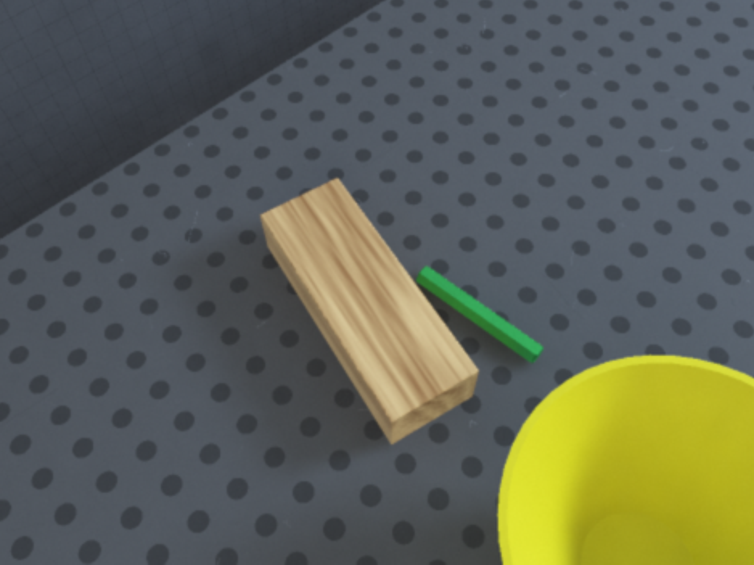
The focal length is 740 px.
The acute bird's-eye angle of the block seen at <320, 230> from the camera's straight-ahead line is 29°.
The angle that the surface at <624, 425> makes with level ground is 60°.
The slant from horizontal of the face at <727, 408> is 61°.
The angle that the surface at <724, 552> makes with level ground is 59°.
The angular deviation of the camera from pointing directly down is 30°.
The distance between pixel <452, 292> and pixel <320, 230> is 6 cm.
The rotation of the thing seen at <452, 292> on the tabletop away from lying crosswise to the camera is 40°.
